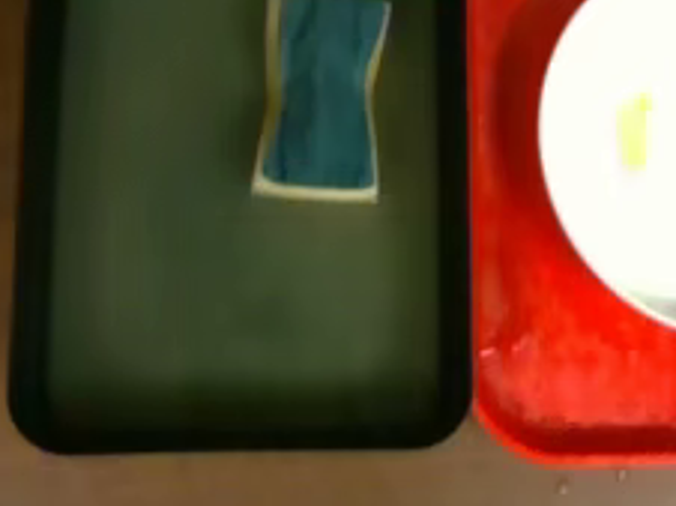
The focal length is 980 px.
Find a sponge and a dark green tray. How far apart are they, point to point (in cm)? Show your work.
Sponge: at (318, 160), depth ≈ 42.2 cm
Dark green tray: at (237, 321), depth ≈ 42.9 cm
Offset across the image ≈ 8.0 cm
Depth offset = 42.9 − 42.2 = 0.7 cm
Distance = √(offset across the image² + depth offset²) = √(8.0² + 0.7²) = 8.0 cm
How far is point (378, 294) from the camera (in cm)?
43.9
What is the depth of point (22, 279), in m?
0.401
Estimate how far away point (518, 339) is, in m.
0.445
